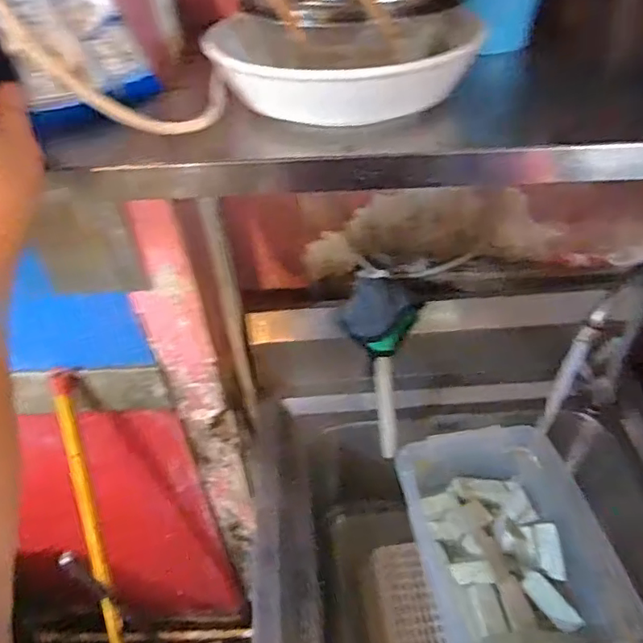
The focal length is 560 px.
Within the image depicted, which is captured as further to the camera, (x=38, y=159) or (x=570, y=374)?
(x=570, y=374)

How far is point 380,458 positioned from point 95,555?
472 millimetres

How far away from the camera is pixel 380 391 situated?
77.1 centimetres

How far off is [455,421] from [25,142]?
64.1 centimetres

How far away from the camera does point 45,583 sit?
1.171 meters

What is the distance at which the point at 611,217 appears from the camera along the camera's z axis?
78.9 centimetres

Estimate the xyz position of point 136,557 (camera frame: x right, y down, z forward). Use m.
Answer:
(-0.404, 0.517, 1.195)

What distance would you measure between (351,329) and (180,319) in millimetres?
233

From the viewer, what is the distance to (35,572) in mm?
1157

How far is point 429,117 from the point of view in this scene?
1.514 ft

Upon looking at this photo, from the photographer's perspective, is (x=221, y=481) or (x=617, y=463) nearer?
(x=617, y=463)

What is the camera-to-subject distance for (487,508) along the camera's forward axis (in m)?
0.790

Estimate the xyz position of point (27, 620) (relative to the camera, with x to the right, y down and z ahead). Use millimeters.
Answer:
(-611, 623, 1125)

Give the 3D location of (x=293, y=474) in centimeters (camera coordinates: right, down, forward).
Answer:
(-3.9, 21.6, 78.1)

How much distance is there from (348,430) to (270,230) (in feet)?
1.023

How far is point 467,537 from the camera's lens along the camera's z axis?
76.4 centimetres

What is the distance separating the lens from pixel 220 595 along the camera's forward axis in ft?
4.086

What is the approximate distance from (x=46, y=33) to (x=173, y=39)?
16.2 cm

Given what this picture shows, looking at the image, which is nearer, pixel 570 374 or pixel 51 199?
pixel 51 199

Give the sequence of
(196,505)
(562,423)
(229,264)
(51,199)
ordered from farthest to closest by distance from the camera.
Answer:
(196,505) → (562,423) → (229,264) → (51,199)

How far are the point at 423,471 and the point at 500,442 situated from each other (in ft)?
0.405

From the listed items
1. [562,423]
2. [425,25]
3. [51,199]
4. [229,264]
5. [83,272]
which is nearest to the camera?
[425,25]

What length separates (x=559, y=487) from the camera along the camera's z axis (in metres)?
0.774
